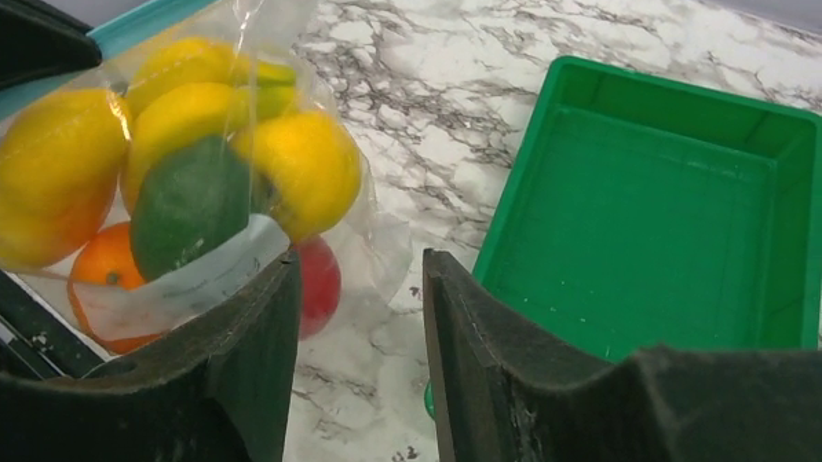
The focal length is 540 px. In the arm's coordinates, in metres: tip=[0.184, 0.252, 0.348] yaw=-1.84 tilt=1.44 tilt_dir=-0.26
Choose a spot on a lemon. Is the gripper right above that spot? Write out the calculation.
Lemon: pixel (306, 156)
Going straight down, the gripper lands at: (423, 446)
Offset right in the picture ≈ -0.038 m
Offset up in the picture ≈ 0.092 m
Picture right, in the arm's axes = (cos(yaw), sin(yaw)) = (cos(-1.84), sin(-1.84)) = (-0.266, -0.964)
Picture up, in the arm's axes = (-sin(yaw), cos(yaw)) = (0.964, -0.266)
Move = offset right × picture right + offset up × picture up = -0.038 × (-0.266, -0.964) + 0.092 × (0.964, -0.266) = (0.099, 0.012) m
Target = tip + move = (0.184, 0.252) + (0.099, 0.012) = (0.283, 0.264) m
Distance to move = √(0.099² + 0.012²) = 0.100 m
Lined up (within 0.02 m)? 0.100 ≥ 0.02, so no
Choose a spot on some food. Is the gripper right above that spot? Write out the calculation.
Food: pixel (193, 204)
Going straight down, the gripper lands at: (423, 446)
Offset right in the picture ≈ -0.081 m
Offset up in the picture ≈ 0.058 m
Picture right, in the arm's axes = (cos(yaw), sin(yaw)) = (cos(-1.84), sin(-1.84)) = (-0.266, -0.964)
Picture up, in the arm's axes = (-sin(yaw), cos(yaw)) = (0.964, -0.266)
Move = offset right × picture right + offset up × picture up = -0.081 × (-0.266, -0.964) + 0.058 × (0.964, -0.266) = (0.077, 0.063) m
Target = tip + move = (0.184, 0.252) + (0.077, 0.063) = (0.261, 0.315) m
Distance to move = √(0.077² + 0.063²) = 0.099 m
Lined up (within 0.02 m)? 0.099 ≥ 0.02, so no
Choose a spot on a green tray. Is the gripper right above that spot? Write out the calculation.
Green tray: pixel (658, 219)
Going straight down, the gripper lands at: (423, 446)
Offset right in the picture ≈ 0.230 m
Offset up in the picture ≈ 0.188 m
Picture right, in the arm's axes = (cos(yaw), sin(yaw)) = (cos(-1.84), sin(-1.84)) = (-0.266, -0.964)
Picture up, in the arm's axes = (-sin(yaw), cos(yaw)) = (0.964, -0.266)
Move = offset right × picture right + offset up × picture up = 0.230 × (-0.266, -0.964) + 0.188 × (0.964, -0.266) = (0.120, -0.272) m
Target = tip + move = (0.184, 0.252) + (0.120, -0.272) = (0.304, -0.020) m
Distance to move = √(0.120² + (-0.272)²) = 0.297 m
Lined up (within 0.02 m)? 0.297 ≥ 0.02, so no
